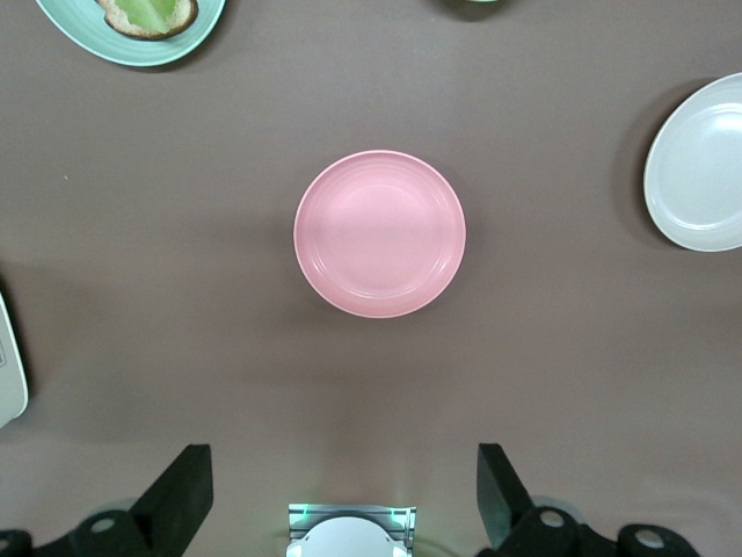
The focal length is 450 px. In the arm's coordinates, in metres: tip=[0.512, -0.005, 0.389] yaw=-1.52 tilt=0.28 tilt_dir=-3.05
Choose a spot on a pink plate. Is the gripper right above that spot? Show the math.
Pink plate: at (379, 229)
Spot straight below the gripper: (360, 217)
Gap right in the picture ≈ 0.021 m
Gap up in the picture ≈ -0.015 m
Picture right, in the arm's axes = (cos(yaw), sin(yaw)) = (cos(-1.52), sin(-1.52)) = (0.051, -0.999)
Picture up, in the arm's axes = (-sin(yaw), cos(yaw)) = (0.999, 0.051)
Move = gap right × picture right + gap up × picture up = 0.021 × (0.051, -0.999) + (-0.015) × (0.999, 0.051) = (-0.014, -0.022) m
Goal = tip + move = (0.512, -0.005) + (-0.014, -0.022) = (0.498, -0.027) m
Distance to move = √((-0.014)² + (-0.022)²) = 0.026 m
Lined up (within 0.02 m)? 0.026 ≥ 0.02, so no
